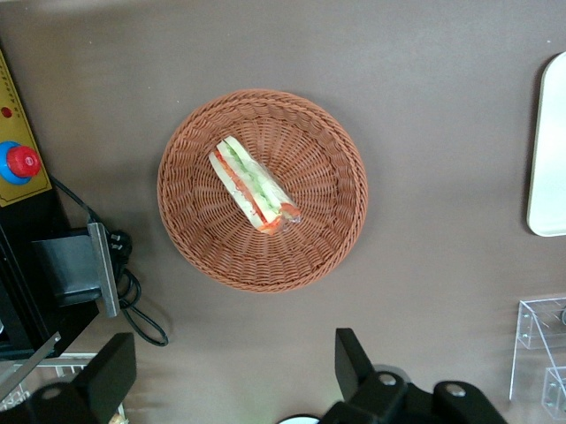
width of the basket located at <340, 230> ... 29.2 cm
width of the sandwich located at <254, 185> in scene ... 5.5 cm
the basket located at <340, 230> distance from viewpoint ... 50.9 cm
